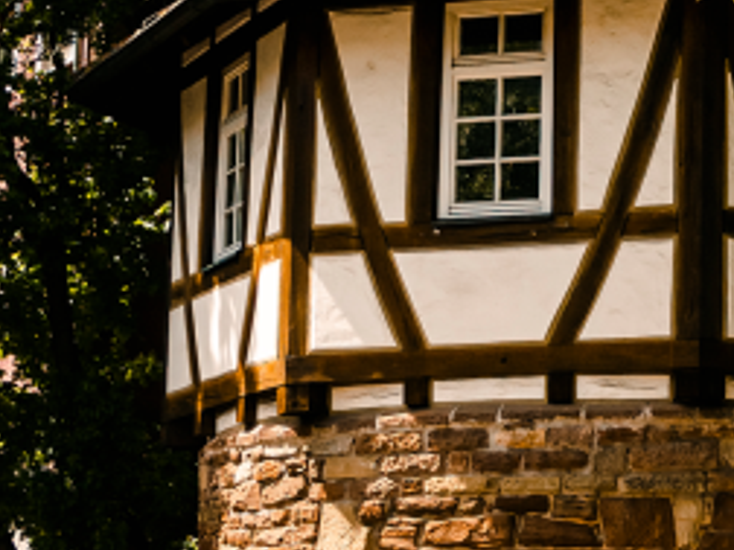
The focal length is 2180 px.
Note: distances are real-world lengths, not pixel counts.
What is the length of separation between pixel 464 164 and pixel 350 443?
5.13ft

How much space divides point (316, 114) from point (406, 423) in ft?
5.84

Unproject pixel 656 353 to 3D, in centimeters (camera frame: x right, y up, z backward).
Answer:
(141, -38, -1054)

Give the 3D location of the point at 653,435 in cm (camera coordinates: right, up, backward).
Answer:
(140, -78, -1058)

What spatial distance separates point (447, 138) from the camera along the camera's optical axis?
1139cm

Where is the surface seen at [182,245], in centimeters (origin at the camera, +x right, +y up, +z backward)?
(-112, 17, -1360)

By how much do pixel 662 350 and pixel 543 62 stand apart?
1.72 m

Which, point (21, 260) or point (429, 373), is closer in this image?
point (429, 373)

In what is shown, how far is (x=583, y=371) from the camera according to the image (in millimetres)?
10703

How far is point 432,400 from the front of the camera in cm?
1107

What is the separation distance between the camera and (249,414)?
39.6 ft

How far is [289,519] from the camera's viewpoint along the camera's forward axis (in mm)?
11585

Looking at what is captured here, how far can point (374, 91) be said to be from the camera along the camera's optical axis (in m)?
11.6

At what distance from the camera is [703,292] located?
1051 cm

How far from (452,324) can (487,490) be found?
0.87 m

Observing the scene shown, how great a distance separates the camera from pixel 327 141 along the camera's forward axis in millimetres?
11621

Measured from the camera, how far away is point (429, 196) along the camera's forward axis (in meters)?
11.3

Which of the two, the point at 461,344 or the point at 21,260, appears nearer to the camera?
the point at 461,344

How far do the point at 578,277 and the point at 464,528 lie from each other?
1375mm

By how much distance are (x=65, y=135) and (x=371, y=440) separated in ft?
17.3
